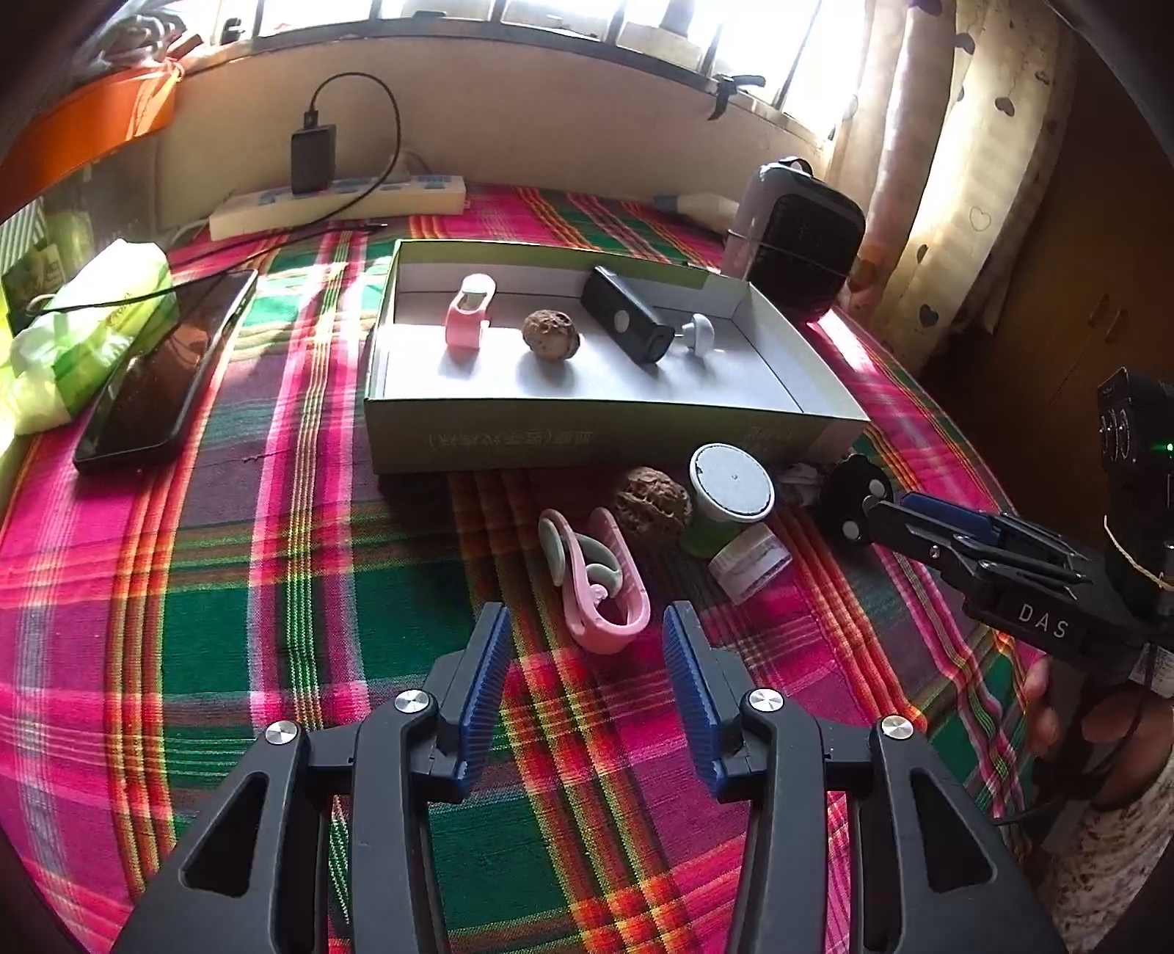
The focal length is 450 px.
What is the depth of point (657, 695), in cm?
13.1
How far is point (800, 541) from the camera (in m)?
0.189
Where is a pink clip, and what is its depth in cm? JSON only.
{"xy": [470, 306], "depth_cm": 21.0}
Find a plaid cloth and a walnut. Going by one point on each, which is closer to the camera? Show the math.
Plaid cloth: pixel (254, 581), depth ~ 11.8 cm
Walnut: pixel (548, 332), depth ~ 20.1 cm
Compare the depths: 11.8 < 20.1
Closer to the camera: plaid cloth
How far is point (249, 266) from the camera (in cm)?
23.3
